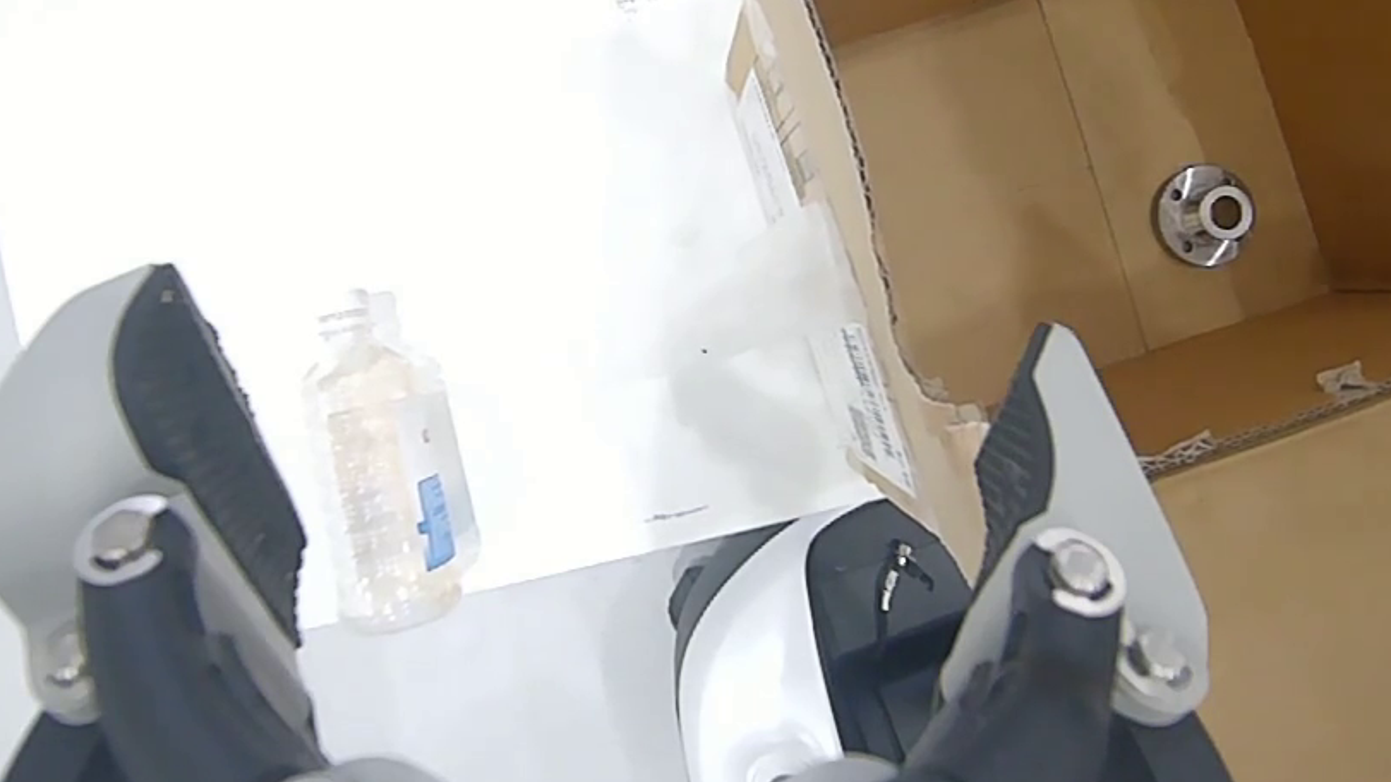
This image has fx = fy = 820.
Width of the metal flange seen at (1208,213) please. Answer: roughly 5.0 cm
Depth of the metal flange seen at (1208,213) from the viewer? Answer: roughly 43.7 cm
